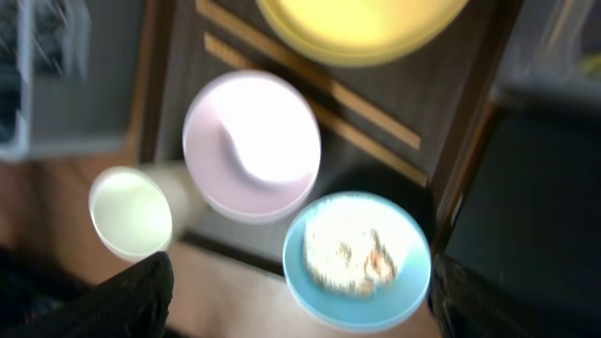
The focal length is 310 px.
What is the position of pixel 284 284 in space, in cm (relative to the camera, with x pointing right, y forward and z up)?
(-1.4, 32.0, -12.2)

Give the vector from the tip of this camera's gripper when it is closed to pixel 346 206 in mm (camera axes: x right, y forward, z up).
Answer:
(44, 175, 1)

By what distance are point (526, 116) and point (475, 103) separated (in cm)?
3.9

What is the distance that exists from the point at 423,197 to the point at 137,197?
0.811ft

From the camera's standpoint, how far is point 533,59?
0.757 ft

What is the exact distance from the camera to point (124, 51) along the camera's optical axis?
294 mm

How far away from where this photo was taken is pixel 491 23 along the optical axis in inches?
9.23

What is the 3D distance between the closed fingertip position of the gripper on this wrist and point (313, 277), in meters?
0.21

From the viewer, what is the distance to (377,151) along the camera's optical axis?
10.77 inches

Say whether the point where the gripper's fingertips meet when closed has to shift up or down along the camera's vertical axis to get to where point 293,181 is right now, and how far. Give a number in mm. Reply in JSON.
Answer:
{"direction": "up", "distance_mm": 21}

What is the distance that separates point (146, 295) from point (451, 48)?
268 mm

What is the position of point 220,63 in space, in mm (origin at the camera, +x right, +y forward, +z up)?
(-74, 291, 100)

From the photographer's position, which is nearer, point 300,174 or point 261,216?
point 261,216

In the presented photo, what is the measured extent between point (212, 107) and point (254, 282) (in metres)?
0.19

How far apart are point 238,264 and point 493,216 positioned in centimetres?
24.9

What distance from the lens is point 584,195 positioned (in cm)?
24.2

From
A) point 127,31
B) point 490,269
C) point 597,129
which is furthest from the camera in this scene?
point 127,31

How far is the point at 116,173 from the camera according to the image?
23.9 cm

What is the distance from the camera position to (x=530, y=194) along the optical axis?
25.1cm

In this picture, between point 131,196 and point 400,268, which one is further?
point 400,268

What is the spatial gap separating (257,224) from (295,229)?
2.12 inches

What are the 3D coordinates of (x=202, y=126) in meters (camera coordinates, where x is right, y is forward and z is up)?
(-0.086, 0.275, 0.037)

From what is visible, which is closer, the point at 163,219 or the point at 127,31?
the point at 163,219

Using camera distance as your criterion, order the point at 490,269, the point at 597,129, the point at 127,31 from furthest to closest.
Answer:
the point at 127,31 → the point at 490,269 → the point at 597,129

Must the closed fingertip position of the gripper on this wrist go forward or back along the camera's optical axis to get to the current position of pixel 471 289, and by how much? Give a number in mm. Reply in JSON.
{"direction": "back", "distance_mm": 18}

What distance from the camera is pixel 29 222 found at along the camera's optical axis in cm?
38.5

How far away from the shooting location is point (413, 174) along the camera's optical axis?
27.0cm
